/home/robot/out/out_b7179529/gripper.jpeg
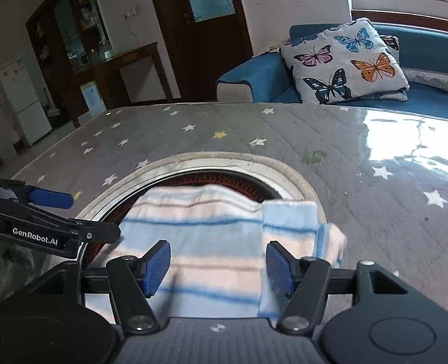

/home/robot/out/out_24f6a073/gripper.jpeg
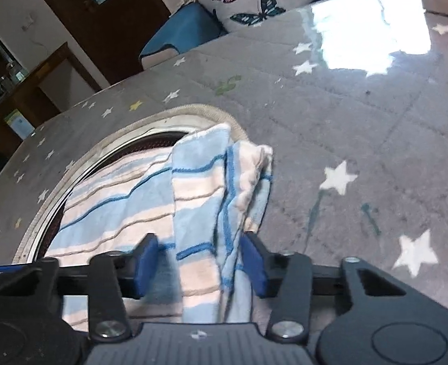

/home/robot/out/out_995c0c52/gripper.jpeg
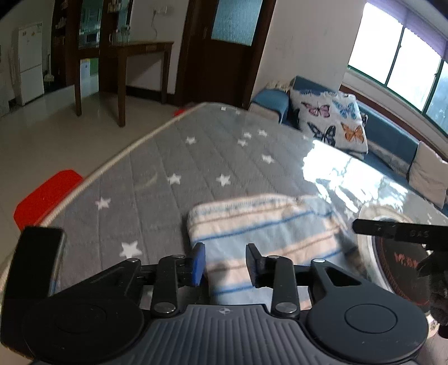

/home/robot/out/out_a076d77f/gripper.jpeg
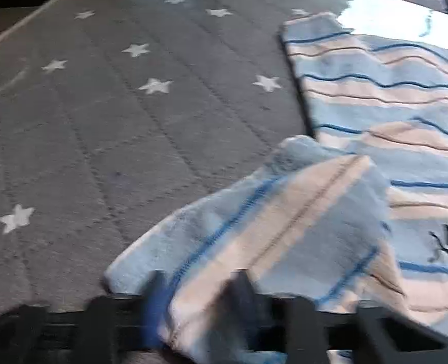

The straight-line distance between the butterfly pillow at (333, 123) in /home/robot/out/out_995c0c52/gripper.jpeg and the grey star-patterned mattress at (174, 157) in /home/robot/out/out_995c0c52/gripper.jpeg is 1.37 m.
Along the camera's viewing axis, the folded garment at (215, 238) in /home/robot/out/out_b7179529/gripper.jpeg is 0.20 m out.
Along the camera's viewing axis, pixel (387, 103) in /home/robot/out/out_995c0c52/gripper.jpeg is 1.71 m out.
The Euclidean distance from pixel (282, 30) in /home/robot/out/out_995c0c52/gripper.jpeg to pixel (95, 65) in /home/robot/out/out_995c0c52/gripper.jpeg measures 3.54 m.
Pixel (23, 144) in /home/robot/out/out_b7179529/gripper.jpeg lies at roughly 3.54 m from the camera.
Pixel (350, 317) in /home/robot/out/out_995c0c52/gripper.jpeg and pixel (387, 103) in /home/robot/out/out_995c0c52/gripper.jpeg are 2.74 m apart.
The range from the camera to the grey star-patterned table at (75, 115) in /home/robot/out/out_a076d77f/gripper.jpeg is 0.25 m.
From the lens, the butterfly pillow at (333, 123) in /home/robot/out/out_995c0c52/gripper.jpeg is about 1.31 m away.
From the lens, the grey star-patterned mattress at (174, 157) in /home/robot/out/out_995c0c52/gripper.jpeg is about 0.35 m away.
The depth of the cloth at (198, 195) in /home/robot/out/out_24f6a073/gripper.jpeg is 0.19 m.
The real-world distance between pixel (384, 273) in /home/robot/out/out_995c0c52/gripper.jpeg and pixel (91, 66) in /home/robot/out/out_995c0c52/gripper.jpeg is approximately 4.73 m.
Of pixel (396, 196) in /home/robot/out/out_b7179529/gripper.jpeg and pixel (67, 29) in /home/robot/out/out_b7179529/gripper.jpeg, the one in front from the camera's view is pixel (396, 196) in /home/robot/out/out_b7179529/gripper.jpeg.
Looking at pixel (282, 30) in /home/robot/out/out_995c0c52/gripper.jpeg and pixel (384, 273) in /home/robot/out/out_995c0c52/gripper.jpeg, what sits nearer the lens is pixel (384, 273) in /home/robot/out/out_995c0c52/gripper.jpeg.
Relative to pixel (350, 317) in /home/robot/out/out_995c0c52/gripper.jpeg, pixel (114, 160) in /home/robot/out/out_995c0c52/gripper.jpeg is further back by 0.27 m.
